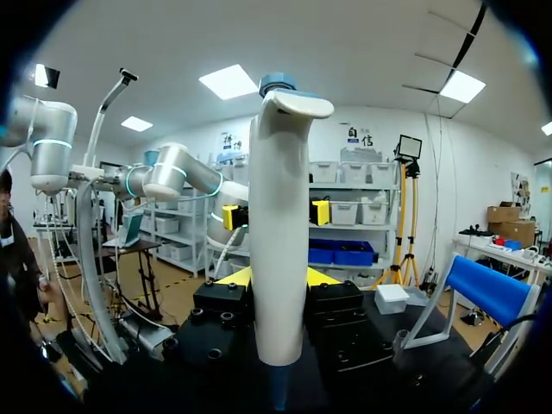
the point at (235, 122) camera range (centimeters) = 287.6
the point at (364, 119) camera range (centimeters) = 223.6
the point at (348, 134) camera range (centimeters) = 230.8
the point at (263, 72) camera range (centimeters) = 173.5
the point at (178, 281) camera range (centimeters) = 207.5
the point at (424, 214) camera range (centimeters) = 192.7
